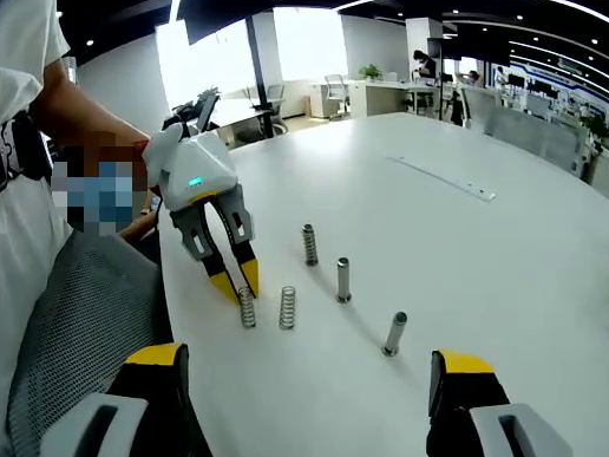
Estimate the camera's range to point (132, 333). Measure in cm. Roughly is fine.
22
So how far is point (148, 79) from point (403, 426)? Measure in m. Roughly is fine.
4.68
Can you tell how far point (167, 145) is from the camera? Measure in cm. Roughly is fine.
18
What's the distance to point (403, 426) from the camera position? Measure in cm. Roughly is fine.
15
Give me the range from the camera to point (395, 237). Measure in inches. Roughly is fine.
14
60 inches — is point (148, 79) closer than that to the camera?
No
